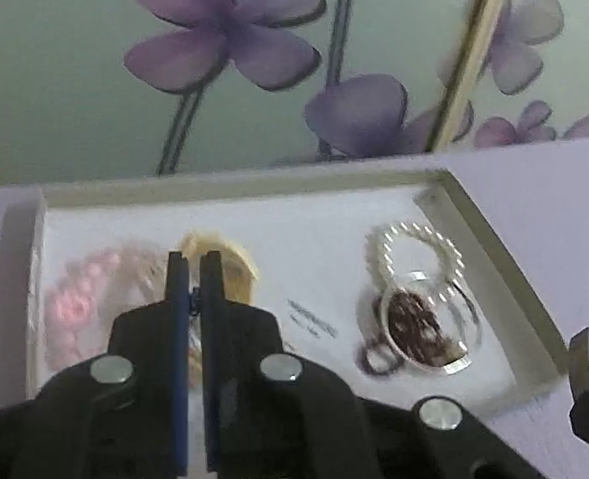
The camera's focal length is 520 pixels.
* **the spot at pixel column 160, row 135 depth value:** 72.5 centimetres
* **distant one of the spot at pixel column 179, row 96, the spot at pixel column 287, row 265:** the spot at pixel column 179, row 96
* **the spot at pixel column 47, row 117 depth (from camera):** 63.5 centimetres
* **greater camera distance (the spot at pixel column 256, row 1, the spot at pixel column 586, row 115):** the spot at pixel column 586, row 115
* **the spot at pixel column 462, row 383 range from camera:** 29.0 centimetres
